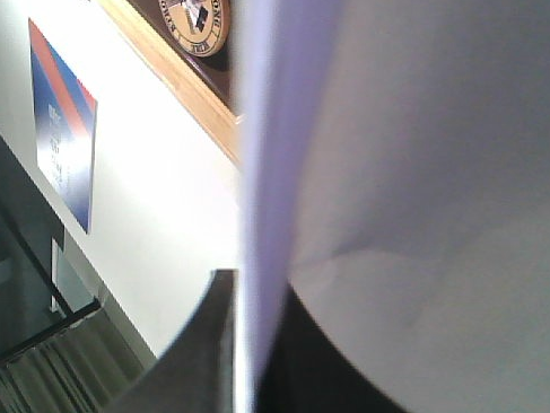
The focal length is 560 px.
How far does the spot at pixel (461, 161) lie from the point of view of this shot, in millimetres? That's 294 millimetres.
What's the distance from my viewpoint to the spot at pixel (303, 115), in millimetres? I'd estimate 309 millimetres.
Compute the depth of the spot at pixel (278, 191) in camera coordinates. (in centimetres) Roughly 26.8 centimetres from the viewpoint.
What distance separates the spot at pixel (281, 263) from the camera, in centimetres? Estimated at 29.8 centimetres.
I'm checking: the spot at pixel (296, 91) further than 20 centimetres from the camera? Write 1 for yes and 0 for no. 1
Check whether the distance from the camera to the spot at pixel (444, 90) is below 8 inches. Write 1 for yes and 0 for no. 0
